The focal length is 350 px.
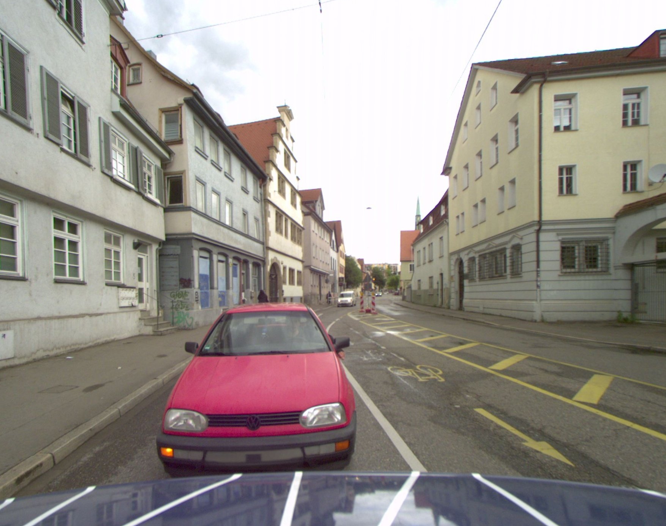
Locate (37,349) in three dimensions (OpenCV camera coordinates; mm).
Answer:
(-6364, 1834, 6659)

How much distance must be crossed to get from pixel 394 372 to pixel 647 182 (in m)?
16.3

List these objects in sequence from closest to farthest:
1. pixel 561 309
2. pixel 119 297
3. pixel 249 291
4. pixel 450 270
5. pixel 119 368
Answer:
pixel 119 368 < pixel 119 297 < pixel 561 309 < pixel 249 291 < pixel 450 270

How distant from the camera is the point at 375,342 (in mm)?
11333

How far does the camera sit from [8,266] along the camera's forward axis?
6.34 metres

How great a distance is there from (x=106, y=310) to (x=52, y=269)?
7.32 feet

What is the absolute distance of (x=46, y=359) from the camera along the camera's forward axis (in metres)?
6.85

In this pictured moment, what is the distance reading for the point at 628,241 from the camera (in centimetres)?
1604

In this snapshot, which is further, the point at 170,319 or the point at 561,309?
the point at 561,309

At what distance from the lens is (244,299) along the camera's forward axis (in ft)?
66.2

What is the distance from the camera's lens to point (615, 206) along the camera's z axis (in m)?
16.6

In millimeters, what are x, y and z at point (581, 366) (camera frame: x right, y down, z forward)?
(5329, 2279, 7908)

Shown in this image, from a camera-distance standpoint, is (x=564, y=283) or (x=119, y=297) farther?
(x=564, y=283)

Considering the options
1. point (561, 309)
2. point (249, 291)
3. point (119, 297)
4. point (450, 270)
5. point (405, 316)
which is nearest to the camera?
point (119, 297)

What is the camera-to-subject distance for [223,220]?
17.3 metres

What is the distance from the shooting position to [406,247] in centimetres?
6409

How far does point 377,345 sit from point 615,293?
12352mm

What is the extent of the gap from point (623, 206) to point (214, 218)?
18227mm

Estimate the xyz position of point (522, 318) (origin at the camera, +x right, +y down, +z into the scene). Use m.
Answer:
(8.94, 2.73, 17.48)

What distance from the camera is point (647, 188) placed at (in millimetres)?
16593

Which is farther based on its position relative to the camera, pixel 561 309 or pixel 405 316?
pixel 405 316

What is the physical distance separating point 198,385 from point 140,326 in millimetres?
9846

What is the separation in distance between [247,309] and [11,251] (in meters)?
14.3
